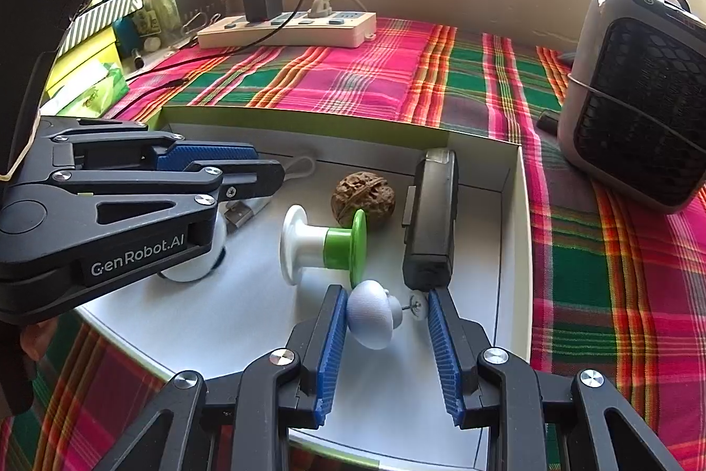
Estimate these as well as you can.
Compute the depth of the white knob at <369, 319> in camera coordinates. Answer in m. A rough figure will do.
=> around 0.11 m
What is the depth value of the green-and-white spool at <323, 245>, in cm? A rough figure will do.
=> around 13 cm
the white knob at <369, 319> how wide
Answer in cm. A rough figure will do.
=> around 2 cm
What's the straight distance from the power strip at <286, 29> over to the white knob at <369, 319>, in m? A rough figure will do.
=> around 0.36 m
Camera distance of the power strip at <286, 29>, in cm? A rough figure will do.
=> around 33 cm
